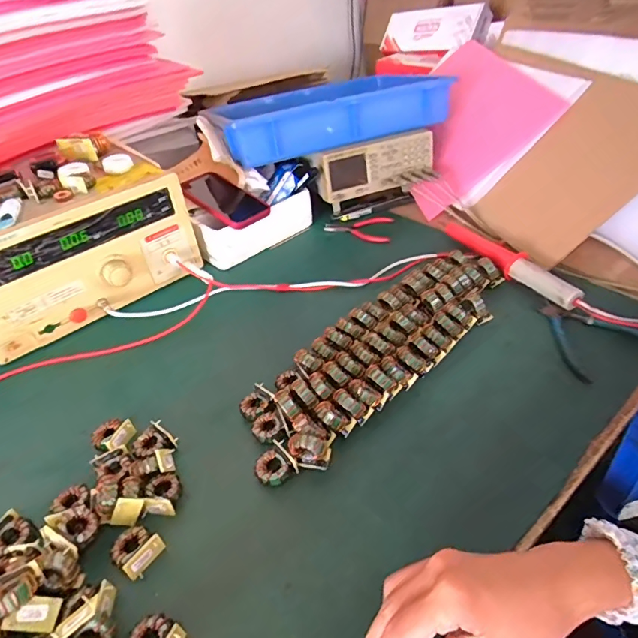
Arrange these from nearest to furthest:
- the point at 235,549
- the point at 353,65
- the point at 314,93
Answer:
the point at 235,549 < the point at 314,93 < the point at 353,65

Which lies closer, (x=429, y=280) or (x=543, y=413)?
(x=543, y=413)

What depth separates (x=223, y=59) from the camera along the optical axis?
5.608 feet

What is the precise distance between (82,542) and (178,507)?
8.2 cm

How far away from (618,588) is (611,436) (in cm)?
20.7

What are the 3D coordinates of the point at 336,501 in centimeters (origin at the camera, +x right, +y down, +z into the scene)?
(1.7, 17.2, 42.5)

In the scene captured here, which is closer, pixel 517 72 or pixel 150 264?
pixel 150 264

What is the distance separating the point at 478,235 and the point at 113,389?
1.898 ft

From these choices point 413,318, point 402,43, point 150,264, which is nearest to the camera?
point 413,318

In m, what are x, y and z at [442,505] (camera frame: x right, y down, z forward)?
(0.113, 0.171, 0.413)

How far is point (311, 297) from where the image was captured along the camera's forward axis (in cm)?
66.3

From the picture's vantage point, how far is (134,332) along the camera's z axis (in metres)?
0.646

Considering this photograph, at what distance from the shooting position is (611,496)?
634mm

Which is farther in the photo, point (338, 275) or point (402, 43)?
point (402, 43)

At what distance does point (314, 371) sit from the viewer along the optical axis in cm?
52.4

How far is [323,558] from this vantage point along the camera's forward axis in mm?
390

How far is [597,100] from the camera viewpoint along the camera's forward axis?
2.175ft

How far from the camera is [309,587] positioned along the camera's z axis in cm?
37.4

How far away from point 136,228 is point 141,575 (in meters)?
0.445

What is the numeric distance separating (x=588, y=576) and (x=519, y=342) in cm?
30.9

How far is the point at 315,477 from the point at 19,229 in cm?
45.4

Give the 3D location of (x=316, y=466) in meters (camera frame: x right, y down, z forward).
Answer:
(-0.003, 0.146, 0.446)

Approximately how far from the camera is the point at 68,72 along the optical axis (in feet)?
2.510
